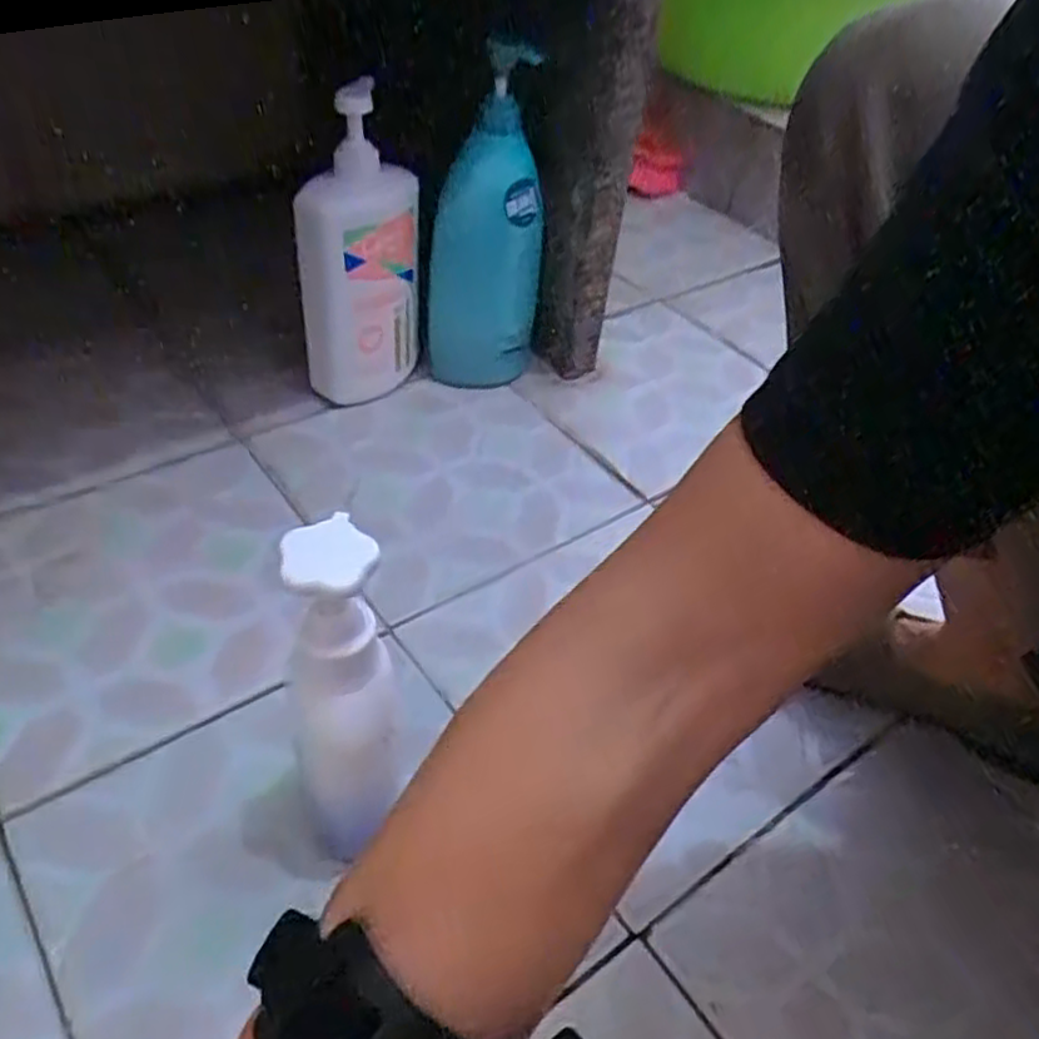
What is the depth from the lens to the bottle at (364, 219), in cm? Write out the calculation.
Edge pixels: (356, 79), (356, 405)
Physical span parallel to the image plane ≈ 26.3 cm
Apparent span = 405 - 79 = 326 px
Focal length ≈ 850 px
Distance = focal length · physical span / apparent span = 850 · 26.3 / 326 = 68.6 cm
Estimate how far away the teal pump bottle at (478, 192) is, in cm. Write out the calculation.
Edge pixels: (507, 39), (471, 388)
Physical span parallel to the image plane ≈ 29.4 cm
Apparent span = √((507 - 471)² + (388 - 39)²) = 351 px
Distance = focal length · physical span / apparent span = 850 · 29.4 / 351 = 71.2 cm
